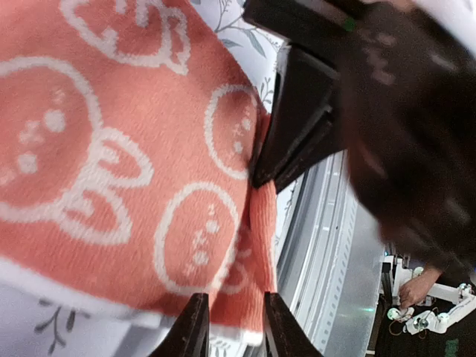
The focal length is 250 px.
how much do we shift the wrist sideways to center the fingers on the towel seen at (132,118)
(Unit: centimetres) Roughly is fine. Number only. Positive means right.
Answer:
-4
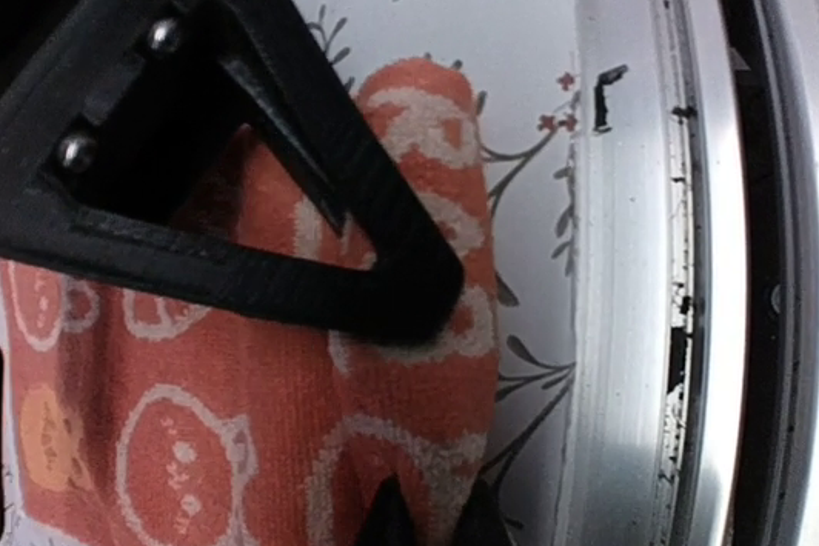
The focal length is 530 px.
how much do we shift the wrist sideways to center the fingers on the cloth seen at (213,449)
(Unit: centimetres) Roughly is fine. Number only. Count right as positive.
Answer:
-6
